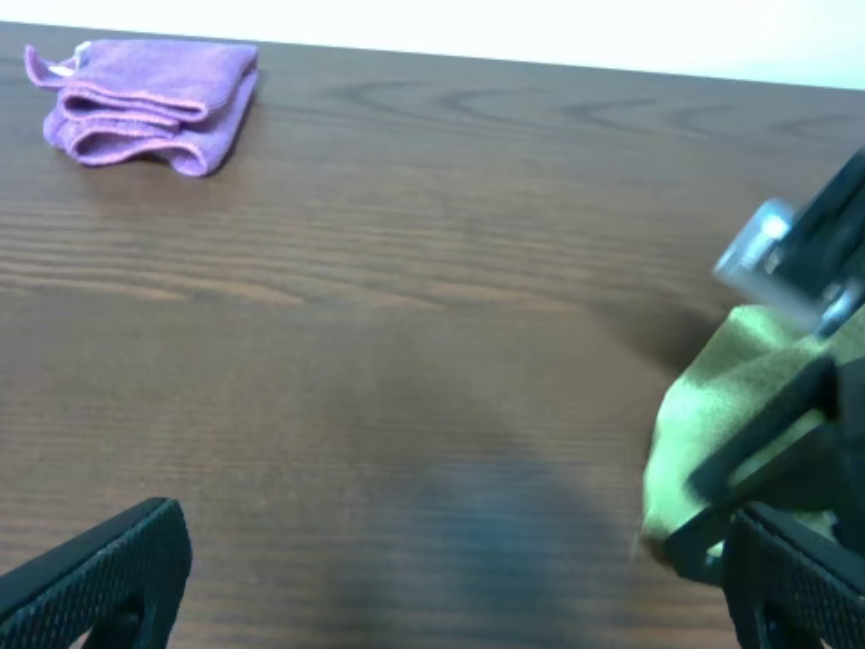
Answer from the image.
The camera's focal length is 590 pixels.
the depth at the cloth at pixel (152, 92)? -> 36.8 centimetres.
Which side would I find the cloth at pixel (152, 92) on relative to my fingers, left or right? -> Left.
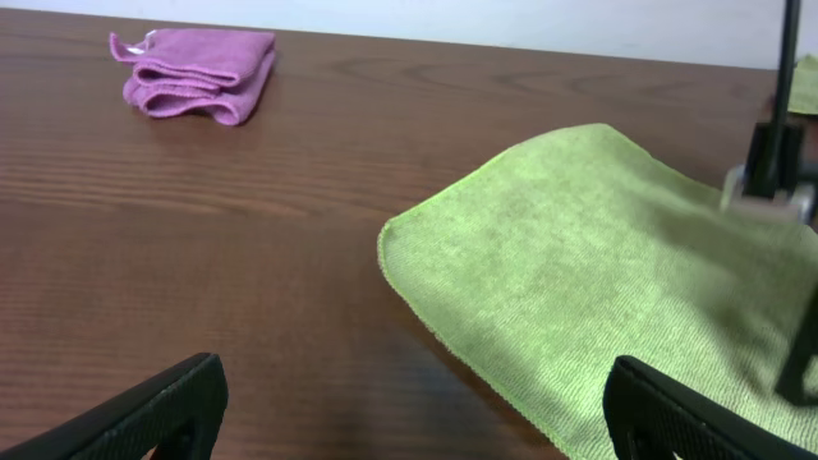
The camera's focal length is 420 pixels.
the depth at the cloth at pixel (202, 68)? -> 36.5 centimetres.
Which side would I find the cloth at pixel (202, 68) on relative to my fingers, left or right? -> Left.
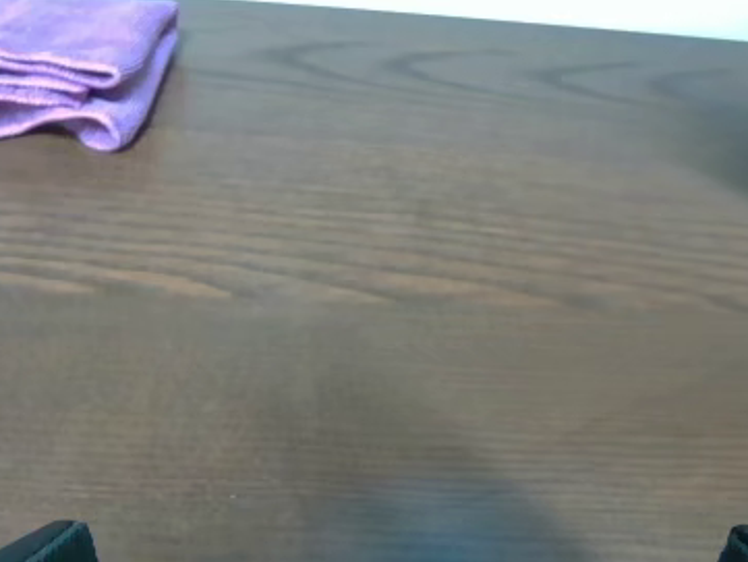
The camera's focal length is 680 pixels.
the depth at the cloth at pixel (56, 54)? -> 36.7 centimetres.
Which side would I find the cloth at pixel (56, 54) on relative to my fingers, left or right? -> Left.
